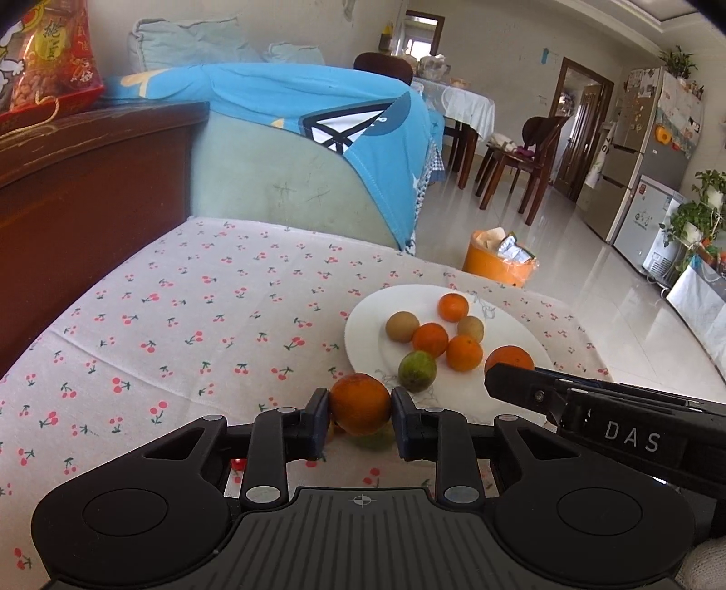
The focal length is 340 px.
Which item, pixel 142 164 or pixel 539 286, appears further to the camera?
pixel 539 286

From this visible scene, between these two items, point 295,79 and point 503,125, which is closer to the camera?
point 295,79

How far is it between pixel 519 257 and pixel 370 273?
1.765 feet

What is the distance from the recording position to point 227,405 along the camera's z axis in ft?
0.705

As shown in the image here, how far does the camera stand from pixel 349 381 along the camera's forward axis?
14.5 cm

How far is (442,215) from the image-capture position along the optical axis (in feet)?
5.797

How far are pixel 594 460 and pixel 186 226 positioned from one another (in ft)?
1.572

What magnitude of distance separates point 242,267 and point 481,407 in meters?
0.280

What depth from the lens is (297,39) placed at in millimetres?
1083

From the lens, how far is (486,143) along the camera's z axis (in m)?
2.082

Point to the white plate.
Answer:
(522,338)

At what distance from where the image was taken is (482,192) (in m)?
2.276

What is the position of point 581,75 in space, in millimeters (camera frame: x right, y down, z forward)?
(3167, -3491, 3228)

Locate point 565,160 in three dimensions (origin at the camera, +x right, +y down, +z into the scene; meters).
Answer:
(2.904, -2.223, 3.904)

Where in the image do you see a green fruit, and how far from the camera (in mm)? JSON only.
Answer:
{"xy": [418, 371], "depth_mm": 245}

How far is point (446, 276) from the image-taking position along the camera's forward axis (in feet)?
1.401

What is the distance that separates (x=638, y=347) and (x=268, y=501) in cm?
164.9

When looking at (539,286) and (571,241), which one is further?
(571,241)

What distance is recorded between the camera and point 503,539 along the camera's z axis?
0.151 feet
